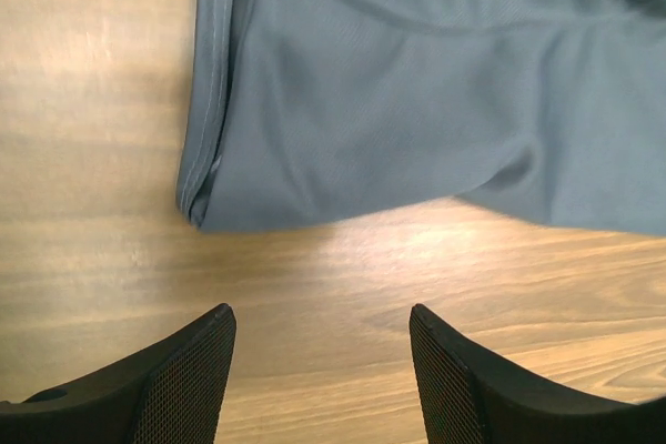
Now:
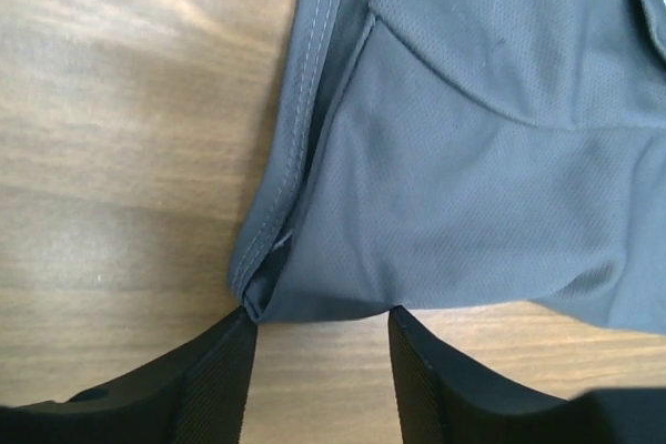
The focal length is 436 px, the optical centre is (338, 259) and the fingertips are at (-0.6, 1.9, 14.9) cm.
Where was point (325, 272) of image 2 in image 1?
[254, 183]
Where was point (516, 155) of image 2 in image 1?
[426, 61]
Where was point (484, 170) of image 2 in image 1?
[396, 77]
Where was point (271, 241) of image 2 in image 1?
[209, 162]
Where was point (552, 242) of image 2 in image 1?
[468, 137]
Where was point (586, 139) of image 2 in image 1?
[494, 38]
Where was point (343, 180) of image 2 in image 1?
[261, 97]
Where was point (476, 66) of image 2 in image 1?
out of view
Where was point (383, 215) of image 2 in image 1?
[303, 128]
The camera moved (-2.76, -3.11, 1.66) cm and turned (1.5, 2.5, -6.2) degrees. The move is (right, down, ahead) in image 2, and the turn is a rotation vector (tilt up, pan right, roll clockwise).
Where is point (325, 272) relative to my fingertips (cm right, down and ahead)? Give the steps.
Match in image 1: (254, 183)
Lens distortion: small
Corrected for the turn = (254, 183) rotated by (-1.5, -2.5, 6.2) degrees = (243, 184)
Disparity in y = 184 - 272 = -88 px
Pixels from centre = 184 - 259 = -75 px
Depth = (focal length * move down - pixels from centre * move ahead) / disparity = (436 * (-3.11) - (-75) * 1.66) / (-88) = (-1355.96 - (-124.5)) / (-88) = -1231.46 / (-88) = 14.0 cm
Right of the camera = (x - centre x) * depth / focal length = (325 - 338) * 14.0 / 436 = -0.4 cm
Down from the camera = (y - centre y) * depth / focal length = (272 - 259) * 14.0 / 436 = 0.4 cm
From the fingertips = (right, down, depth) - fingertips = (-0.4, 0.4, 14.0) - (-0.6, 1.9, 14.9) = (0.2, -1.5, -0.9) cm
If I closed now, would that point be between the fingertips? maybe
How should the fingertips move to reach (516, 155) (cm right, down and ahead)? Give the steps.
Match in image 1: (426, 61)
Lens distortion: small
Corrected for the turn = (426, 61) rotated by (-1.5, -2.5, 6.2) degrees = (425, 86)
Disparity in x = 425 - 516 = -91 px
Pixels from centre = 425 - 338 = 87 px
Depth = (focal length * move right - pixels from centre * move ahead) / disparity = (436 * (-2.76) - 87 * 1.66) / (-91) = (-1203.36 - 144.42) / (-91) = -1347.78 / (-91) = 14.8 cm
Right of the camera = (x - centre x) * depth / focal length = (516 - 338) * 14.8 / 436 = 6.0 cm
Down from the camera = (y - centre y) * depth / focal length = (155 - 259) * 14.8 / 436 = -3.5 cm
From the fingertips = (right, down, depth) - fingertips = (6.0, -3.5, 14.8) - (-0.6, 1.9, 14.9) = (6.6, -5.4, -0.1) cm
If I closed now, would that point be between the fingertips? no
